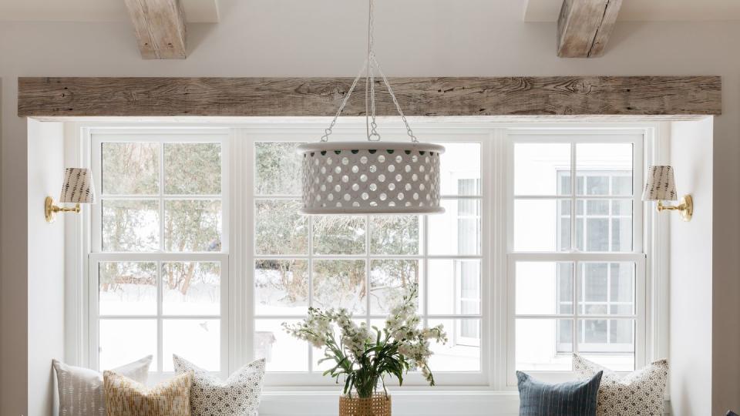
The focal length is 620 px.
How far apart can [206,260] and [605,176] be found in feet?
7.61

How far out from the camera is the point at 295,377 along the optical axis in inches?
137

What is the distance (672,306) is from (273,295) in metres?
2.21

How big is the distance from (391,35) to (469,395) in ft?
6.47

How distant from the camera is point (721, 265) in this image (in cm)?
295

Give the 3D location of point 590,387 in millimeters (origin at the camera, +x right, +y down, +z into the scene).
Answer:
(1095, 892, 3064)

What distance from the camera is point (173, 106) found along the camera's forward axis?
9.55 ft

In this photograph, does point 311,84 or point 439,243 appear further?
point 439,243

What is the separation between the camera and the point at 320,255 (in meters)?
3.52

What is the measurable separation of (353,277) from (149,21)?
1.71 metres

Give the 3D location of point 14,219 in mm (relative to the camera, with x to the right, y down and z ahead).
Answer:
(-1685, 57, 2928)

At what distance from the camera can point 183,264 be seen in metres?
3.52

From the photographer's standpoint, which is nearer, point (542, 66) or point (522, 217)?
point (542, 66)

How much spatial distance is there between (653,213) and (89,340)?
3.23m

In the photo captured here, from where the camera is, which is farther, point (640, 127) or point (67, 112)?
point (640, 127)

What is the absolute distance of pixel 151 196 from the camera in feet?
11.5

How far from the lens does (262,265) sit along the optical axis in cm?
353

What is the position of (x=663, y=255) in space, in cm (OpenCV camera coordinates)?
(162, 26, 342)

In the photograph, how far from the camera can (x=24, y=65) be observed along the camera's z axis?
2936mm

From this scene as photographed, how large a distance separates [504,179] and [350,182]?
2003 mm

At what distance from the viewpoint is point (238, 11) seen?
9.75 ft
